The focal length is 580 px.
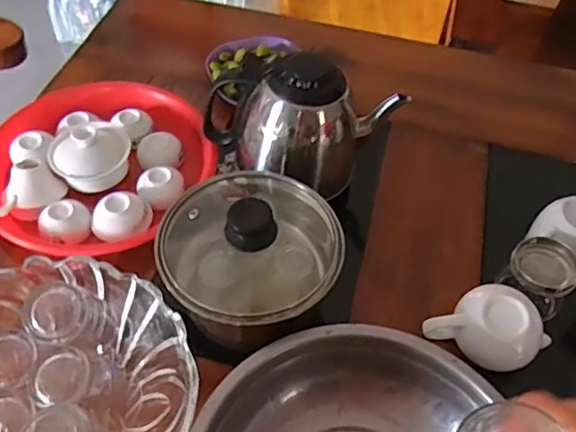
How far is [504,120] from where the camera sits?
79.0 cm

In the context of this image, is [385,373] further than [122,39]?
No

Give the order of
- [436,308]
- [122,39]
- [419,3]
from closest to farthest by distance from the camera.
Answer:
[436,308], [122,39], [419,3]

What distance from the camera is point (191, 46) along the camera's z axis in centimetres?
83.2

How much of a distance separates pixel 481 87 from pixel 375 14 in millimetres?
982

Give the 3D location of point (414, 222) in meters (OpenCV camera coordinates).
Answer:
(0.137, 0.007, 0.628)

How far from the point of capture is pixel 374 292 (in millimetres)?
576

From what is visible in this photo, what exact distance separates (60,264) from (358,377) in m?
0.27

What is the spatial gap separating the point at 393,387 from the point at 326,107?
276 mm

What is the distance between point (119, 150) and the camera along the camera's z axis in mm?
636

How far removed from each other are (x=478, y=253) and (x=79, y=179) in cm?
43.4

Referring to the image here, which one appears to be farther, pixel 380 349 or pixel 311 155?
pixel 311 155

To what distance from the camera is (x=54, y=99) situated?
676 millimetres

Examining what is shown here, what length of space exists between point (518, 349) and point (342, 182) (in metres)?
0.25

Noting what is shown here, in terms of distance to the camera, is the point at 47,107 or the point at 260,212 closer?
the point at 260,212

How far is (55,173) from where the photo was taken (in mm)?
630

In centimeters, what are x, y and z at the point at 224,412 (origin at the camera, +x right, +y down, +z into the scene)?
(-4.9, 15.1, 44.8)

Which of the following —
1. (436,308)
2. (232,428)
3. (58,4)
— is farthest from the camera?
(58,4)

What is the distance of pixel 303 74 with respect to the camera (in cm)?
56.9

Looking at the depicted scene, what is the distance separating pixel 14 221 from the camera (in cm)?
61.4

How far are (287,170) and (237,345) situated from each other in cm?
18.6

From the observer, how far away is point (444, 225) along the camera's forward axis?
24.80 inches

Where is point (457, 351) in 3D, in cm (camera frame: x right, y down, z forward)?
(15.8, 12.6, 54.0)
